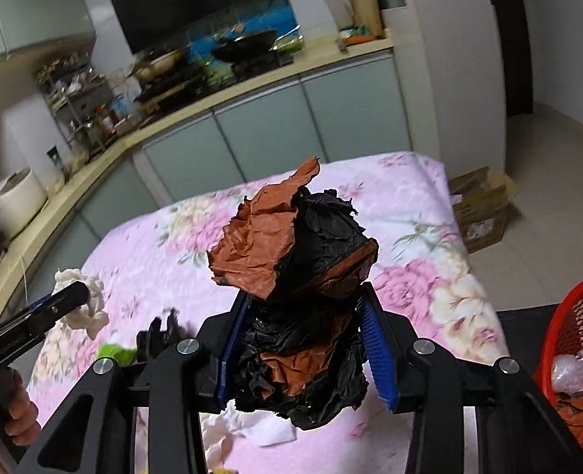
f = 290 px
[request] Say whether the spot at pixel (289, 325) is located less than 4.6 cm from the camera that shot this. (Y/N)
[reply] N
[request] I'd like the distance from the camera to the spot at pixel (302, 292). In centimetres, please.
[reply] 9.3 cm
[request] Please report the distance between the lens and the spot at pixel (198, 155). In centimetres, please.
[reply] 116.4 cm
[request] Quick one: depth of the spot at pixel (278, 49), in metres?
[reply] 1.289 m
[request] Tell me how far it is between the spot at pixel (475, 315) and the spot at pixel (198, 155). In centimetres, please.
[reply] 117.7 cm
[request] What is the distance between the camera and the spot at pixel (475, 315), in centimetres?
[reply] 20.5 cm
